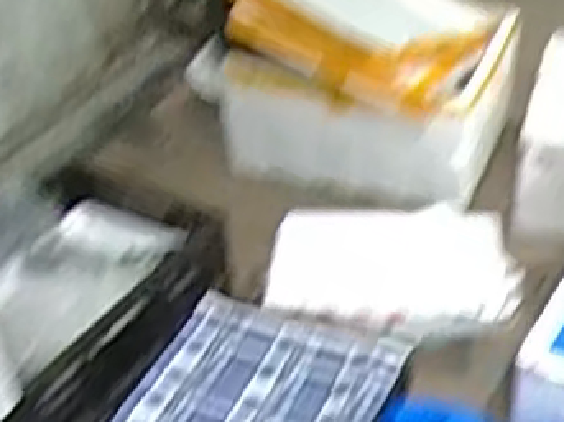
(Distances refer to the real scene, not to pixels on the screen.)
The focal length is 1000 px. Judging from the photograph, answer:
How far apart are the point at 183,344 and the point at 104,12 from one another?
1.351 metres

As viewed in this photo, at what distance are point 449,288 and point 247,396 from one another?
475 millimetres

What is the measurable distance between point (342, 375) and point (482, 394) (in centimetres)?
39.4

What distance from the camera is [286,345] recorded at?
1.628 metres

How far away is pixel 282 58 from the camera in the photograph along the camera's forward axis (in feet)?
7.005

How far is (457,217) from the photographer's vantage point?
1.912m

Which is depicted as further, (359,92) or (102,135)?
(102,135)

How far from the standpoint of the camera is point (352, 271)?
185.8 centimetres

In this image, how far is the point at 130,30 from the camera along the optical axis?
9.326ft

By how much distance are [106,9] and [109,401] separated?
1.346 meters

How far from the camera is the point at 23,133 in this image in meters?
2.508

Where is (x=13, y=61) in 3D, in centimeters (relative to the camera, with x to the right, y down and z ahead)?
(-62.4, -34.7, 249.7)

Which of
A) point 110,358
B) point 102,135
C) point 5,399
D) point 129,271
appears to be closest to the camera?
point 5,399

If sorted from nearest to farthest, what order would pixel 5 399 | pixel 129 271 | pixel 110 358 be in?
1. pixel 5 399
2. pixel 110 358
3. pixel 129 271

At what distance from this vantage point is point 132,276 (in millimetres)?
1879

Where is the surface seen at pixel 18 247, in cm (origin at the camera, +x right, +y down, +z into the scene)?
(-48.3, 7.0, 193.1)

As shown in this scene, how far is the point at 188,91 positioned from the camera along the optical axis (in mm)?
2526

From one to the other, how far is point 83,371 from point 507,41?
1259mm

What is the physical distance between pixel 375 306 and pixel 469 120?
1.647ft

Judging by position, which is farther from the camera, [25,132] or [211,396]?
[25,132]

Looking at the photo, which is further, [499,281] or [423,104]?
[423,104]

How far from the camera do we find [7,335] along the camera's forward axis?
1.691 m

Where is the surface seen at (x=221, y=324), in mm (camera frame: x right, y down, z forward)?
(-100, 189, 1676)
